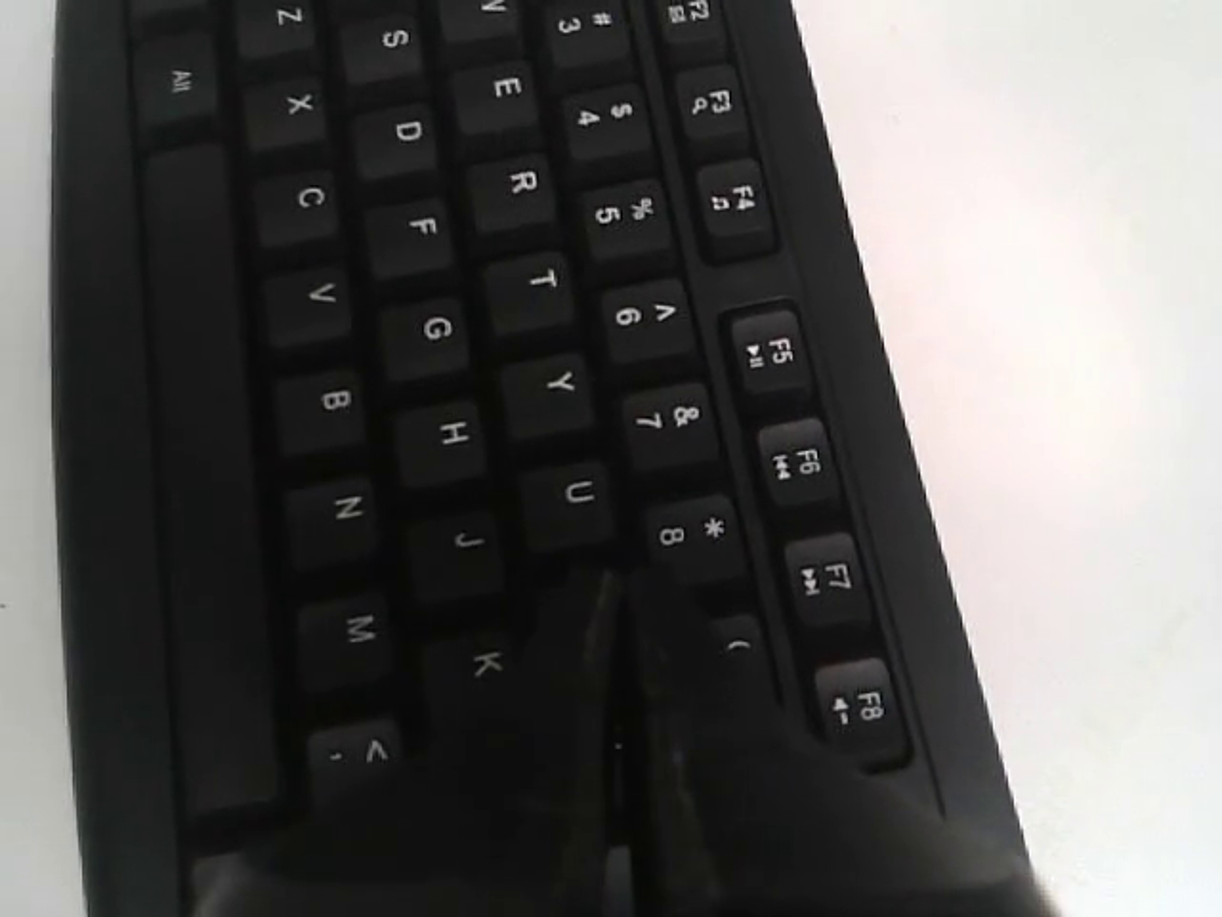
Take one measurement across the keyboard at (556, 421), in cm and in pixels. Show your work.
Real span ≈ 14.2 cm
Edges: (60, 462), (894, 394)
Span in pixels = √((894 − 60)² + (462 − 394)²) = 837 px
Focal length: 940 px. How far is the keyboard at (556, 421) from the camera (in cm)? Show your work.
Depth = focal length × real span / span in pixels = 940 × 14.2 / 837 = 15.9 cm
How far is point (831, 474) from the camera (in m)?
0.150
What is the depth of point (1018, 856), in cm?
13.8
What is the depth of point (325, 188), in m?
0.168
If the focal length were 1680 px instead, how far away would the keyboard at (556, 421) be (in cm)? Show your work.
Depth = focal length × real span / span in pixels = 1680 × 14.2 / 837 = 28.5 cm
